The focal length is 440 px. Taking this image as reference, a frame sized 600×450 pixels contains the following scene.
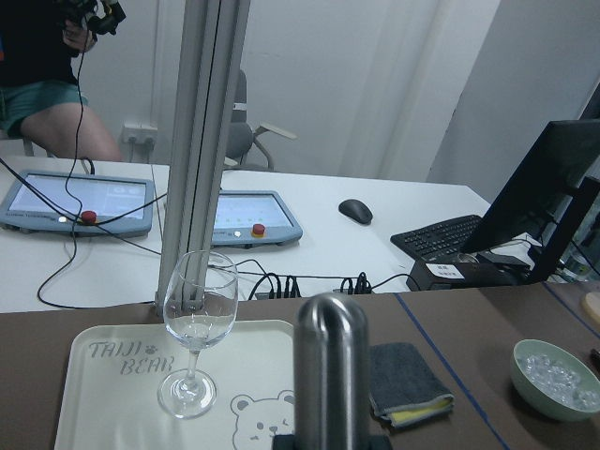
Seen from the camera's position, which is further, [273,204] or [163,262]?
[273,204]

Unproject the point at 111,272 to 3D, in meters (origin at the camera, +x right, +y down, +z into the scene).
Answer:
(-0.368, 0.087, 0.849)

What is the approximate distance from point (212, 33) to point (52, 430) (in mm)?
450

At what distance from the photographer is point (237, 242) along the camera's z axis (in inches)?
39.12

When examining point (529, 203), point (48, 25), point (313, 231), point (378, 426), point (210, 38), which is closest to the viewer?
point (210, 38)

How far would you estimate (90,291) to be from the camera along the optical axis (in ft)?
2.602

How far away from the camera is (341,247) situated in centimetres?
112.6

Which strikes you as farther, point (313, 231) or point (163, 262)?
point (313, 231)

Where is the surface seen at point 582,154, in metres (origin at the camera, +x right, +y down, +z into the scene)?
(0.633, -0.165, 0.975)

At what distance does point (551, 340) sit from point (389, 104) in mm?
2207

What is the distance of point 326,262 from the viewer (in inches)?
41.33

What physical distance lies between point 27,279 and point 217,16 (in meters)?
0.613

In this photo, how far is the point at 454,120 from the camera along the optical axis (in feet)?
7.640

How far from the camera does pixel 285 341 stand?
25.54 inches

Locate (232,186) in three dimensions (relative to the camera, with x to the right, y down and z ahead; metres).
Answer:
(-0.199, -0.120, 1.266)

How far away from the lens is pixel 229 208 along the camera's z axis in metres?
1.105

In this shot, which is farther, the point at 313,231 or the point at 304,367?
the point at 313,231

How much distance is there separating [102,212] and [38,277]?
221mm

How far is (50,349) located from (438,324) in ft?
1.977

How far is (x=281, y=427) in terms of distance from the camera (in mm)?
527

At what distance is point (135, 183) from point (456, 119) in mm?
1807

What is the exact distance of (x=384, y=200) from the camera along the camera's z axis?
1.444m

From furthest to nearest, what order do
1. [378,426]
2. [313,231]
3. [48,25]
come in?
[48,25] → [313,231] → [378,426]
